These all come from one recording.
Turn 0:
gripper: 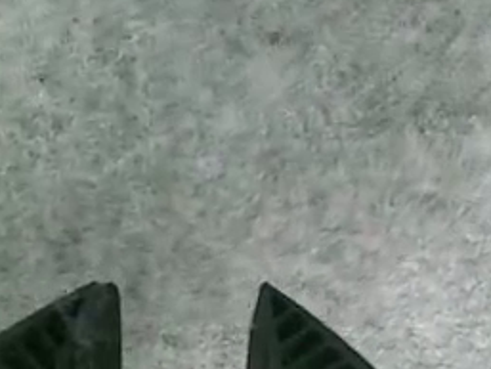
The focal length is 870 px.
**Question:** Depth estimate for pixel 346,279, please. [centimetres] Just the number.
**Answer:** 23.9

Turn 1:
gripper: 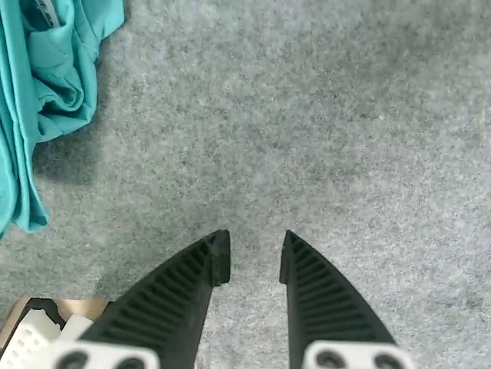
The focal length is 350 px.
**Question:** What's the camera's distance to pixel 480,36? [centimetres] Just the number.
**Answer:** 19.4

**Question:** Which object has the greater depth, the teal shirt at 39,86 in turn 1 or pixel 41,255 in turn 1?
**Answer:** pixel 41,255 in turn 1

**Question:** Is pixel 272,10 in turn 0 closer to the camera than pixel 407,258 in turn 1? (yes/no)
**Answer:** yes

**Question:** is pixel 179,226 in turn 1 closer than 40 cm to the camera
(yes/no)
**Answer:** yes

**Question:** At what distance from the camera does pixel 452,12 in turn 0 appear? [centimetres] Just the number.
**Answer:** 21.0

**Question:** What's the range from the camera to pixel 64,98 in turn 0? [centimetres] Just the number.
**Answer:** 20.9

